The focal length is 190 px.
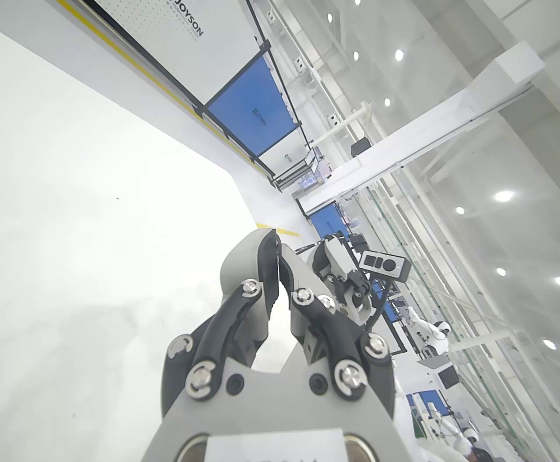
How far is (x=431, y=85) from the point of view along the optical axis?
2.864 metres

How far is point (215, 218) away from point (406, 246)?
5219 millimetres

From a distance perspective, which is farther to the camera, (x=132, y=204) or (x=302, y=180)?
(x=302, y=180)

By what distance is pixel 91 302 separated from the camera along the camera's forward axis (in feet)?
0.623

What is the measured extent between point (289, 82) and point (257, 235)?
5.168 metres

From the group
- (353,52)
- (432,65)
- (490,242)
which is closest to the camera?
(432,65)

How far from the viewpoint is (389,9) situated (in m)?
2.904

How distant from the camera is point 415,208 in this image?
4.156 meters

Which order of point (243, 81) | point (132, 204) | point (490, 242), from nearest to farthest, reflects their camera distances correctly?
1. point (132, 204)
2. point (243, 81)
3. point (490, 242)

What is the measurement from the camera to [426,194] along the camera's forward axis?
4024mm

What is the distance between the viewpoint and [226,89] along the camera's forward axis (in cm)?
210.0

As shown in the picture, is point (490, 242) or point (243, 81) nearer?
point (243, 81)

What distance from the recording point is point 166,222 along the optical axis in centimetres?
32.2

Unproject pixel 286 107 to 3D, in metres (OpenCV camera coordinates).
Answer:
(0.170, -1.691, 2.583)

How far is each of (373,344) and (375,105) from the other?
5240 mm

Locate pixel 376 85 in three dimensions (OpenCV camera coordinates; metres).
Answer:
(2.021, -2.936, 3.838)

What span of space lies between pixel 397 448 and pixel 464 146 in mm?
4291

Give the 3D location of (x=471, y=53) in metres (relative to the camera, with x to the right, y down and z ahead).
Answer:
(2.362, -2.171, 2.316)

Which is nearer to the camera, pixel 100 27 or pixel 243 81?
pixel 100 27

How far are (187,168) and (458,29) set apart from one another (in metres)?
3.848

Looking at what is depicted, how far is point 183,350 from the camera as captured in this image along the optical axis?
0.070 meters

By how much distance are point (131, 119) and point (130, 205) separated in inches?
7.65

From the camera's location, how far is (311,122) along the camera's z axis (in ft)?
13.834
